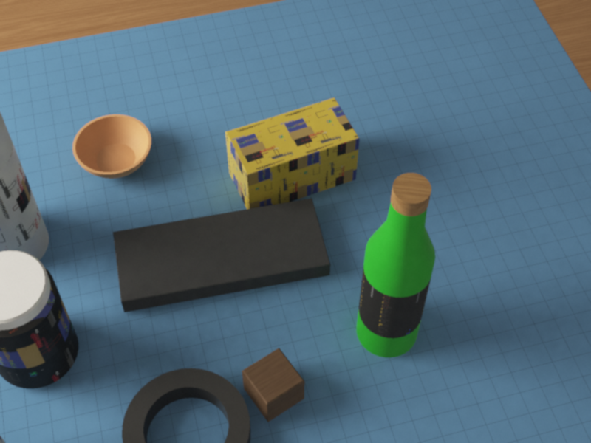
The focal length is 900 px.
Query: I need to know if the box at pixel (219, 255) is closer than 180 centimetres to the camera.
Result: Yes.
Query: Is the point at (556, 143) out past 70 centimetres from the camera?
Result: Yes.
Query: Give the depth of the bowl at pixel (112, 145) relative to the camera.
Result: Somewhere near 101.7 centimetres.
Query: In this picture, how far from the camera is the cube at pixel (273, 385)?
Result: Maybe 80.9 centimetres.
Query: Which has more distance from the camera: the point at (44, 358) or the point at (441, 29)?
Result: The point at (441, 29), by depth.
Query: Please compare the bottle at pixel (397, 272) and the point at (524, 142) and say which is nearer to the camera.
Result: The bottle at pixel (397, 272) sits closer.
Query: Please give distance of the bottle at pixel (397, 272) from the cube at pixel (273, 385).
Result: About 15.9 centimetres.
Query: Could you tell me how far apart the bowl at pixel (112, 145) and the box at pixel (219, 255) really are?
Result: Approximately 20.6 centimetres.
